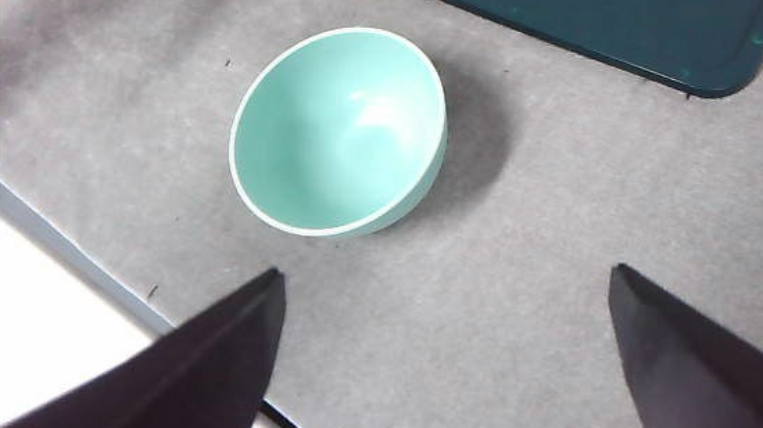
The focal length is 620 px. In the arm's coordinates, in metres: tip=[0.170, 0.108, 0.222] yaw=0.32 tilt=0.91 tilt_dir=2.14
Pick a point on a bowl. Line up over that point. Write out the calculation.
Bowl: at (339, 137)
Where the gripper would land: (572, 399)
Error right in the image ≈ -0.125 m
Error up in the image ≈ 0.148 m
Image right, in the arm's axes = (cos(yaw), sin(yaw)) = (cos(0.32), sin(0.32)) = (0.949, 0.315)
Image up, in the arm's axes = (-sin(yaw), cos(yaw)) = (-0.315, 0.949)
Move = error right × image right + error up × image up = -0.125 × (0.949, 0.315) + 0.148 × (-0.315, 0.949) = (-0.165, 0.101) m
Target = tip + move = (0.170, 0.108) + (-0.165, 0.101) = (0.005, 0.209) m
Length of the move = √((-0.165)² + 0.101²) = 0.193 m
Already lined up (within 0.02 m)? 0.193 ≥ 0.02, so no
